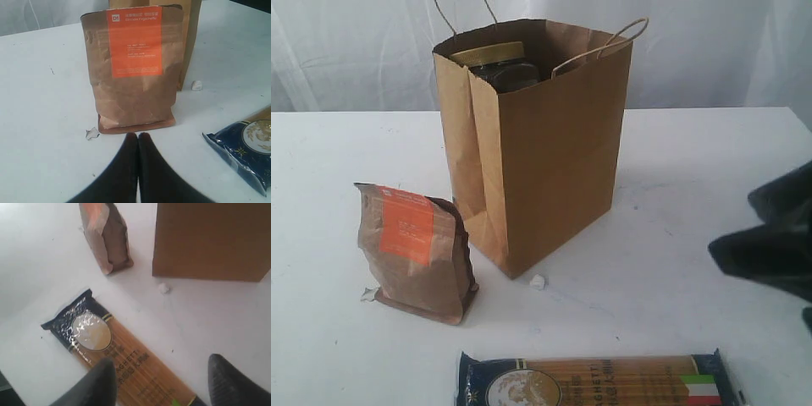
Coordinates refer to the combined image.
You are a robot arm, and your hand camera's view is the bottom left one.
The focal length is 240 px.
<question>The spaghetti pack at (133, 372) — how far ahead of the fingertips along the approach axis?</question>
<answer>21.0 cm</answer>
<question>Does the spaghetti pack at (133, 372) appear on the left or right relative to the tool tip?</question>
<answer>left</answer>
